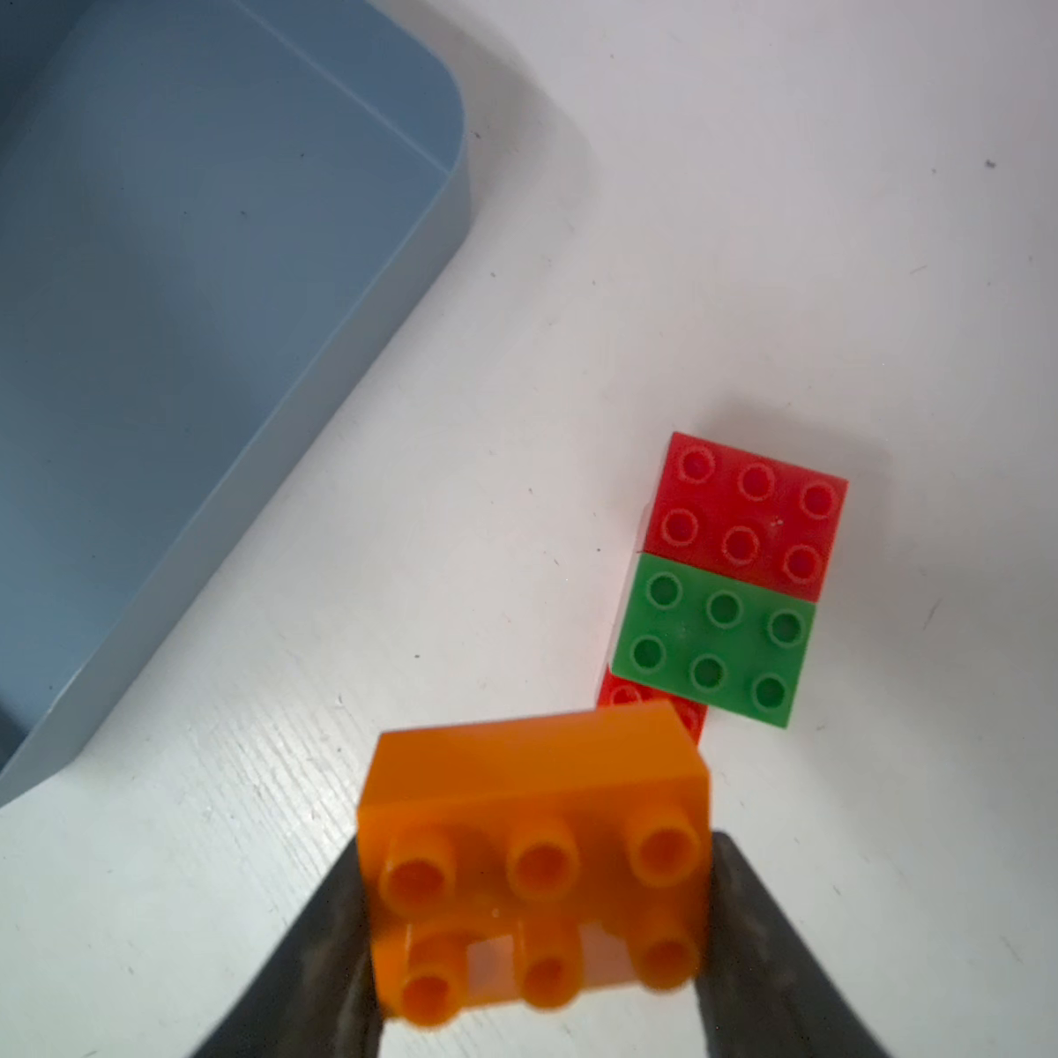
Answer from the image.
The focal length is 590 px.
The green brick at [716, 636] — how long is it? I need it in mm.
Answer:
about 47 millimeters
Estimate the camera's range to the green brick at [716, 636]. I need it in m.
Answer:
about 0.159 meters
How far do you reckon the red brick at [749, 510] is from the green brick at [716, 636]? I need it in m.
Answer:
about 0.033 meters
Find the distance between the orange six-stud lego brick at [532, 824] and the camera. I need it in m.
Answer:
about 0.071 meters
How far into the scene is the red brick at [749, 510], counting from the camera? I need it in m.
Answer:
about 0.163 meters
